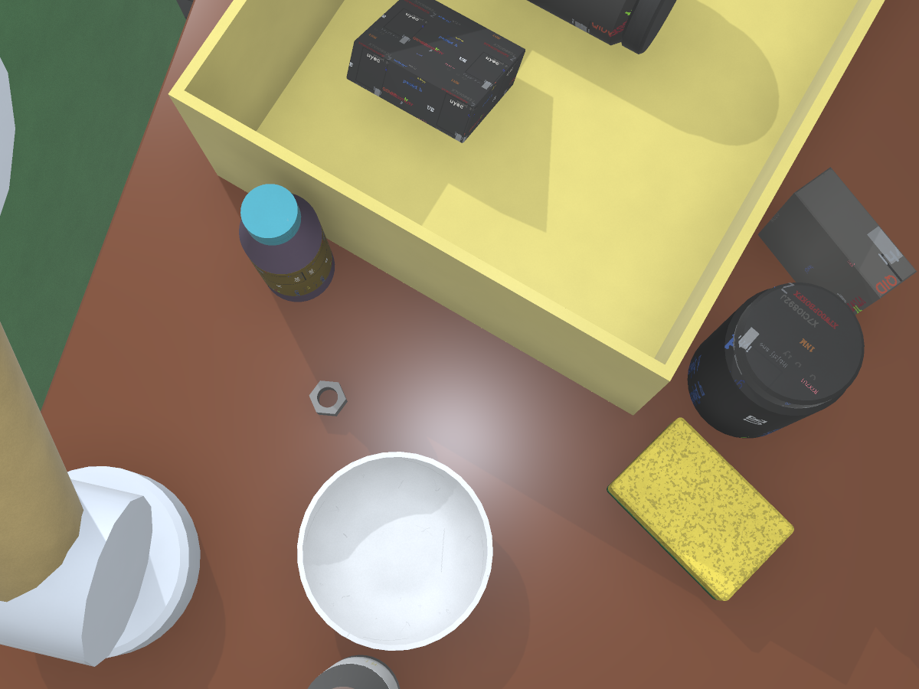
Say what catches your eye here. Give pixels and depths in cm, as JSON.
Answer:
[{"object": "bottle", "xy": [286, 243], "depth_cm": 59.0}, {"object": "box", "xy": [835, 243], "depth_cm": 60.5}]

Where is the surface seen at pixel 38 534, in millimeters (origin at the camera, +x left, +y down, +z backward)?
(175, 79, -457)

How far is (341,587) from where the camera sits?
0.634 m

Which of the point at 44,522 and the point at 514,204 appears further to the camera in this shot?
the point at 514,204

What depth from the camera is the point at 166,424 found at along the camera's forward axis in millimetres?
663

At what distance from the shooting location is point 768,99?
27.66 inches

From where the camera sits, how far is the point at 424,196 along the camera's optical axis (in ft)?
2.263

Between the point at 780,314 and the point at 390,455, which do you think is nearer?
the point at 780,314

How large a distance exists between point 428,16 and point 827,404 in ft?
1.092

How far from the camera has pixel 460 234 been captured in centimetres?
68.4

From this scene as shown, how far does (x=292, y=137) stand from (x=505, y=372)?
0.202m

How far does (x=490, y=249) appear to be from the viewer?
0.683 m

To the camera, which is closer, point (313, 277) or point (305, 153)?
point (313, 277)

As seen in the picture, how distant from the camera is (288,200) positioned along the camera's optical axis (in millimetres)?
579

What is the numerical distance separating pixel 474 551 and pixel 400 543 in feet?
0.150

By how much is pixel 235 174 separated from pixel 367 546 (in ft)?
0.777

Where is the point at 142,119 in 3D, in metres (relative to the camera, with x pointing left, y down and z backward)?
(0.423, -0.299, -1.465)

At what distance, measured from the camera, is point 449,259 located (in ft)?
1.860
